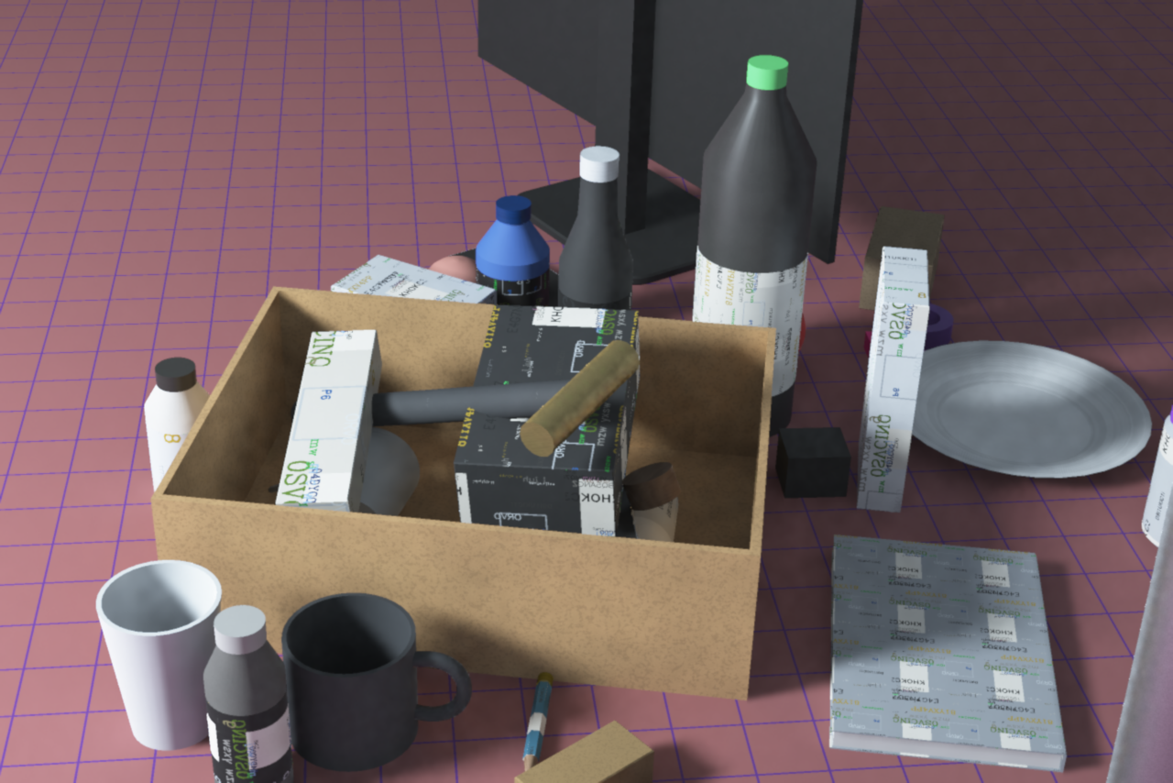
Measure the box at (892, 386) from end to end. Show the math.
Real span ~ 20.2 cm
Endpoints: (877, 509), (909, 249)
Span in pixels = sqrt((909 - 877)**2 + (509 - 249)**2) = 262 px
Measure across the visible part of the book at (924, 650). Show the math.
Real span ~ 15.0 cm
Endpoints: (831, 642), (1052, 663)
Span in pixels = sqrt((1052 - 831)**2 + (663 - 642)**2) = 222 px
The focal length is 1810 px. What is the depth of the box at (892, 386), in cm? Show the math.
Distance from the camera = focal length * real span / span in pixels = 1810 * 20.2 / 262 = 139.5 cm
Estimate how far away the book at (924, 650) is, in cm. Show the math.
Distance from the camera = focal length * real span / span in pixels = 1810 * 15.0 / 222 = 122.3 cm
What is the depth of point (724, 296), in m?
1.43
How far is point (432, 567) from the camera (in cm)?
119.1
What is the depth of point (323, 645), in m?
1.19
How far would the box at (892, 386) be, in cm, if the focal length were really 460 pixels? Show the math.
Distance from the camera = focal length * real span / span in pixels = 460 * 20.2 / 262 = 35.5 cm
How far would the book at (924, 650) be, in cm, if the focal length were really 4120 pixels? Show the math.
Distance from the camera = focal length * real span / span in pixels = 4120 * 15.0 / 222 = 278.4 cm
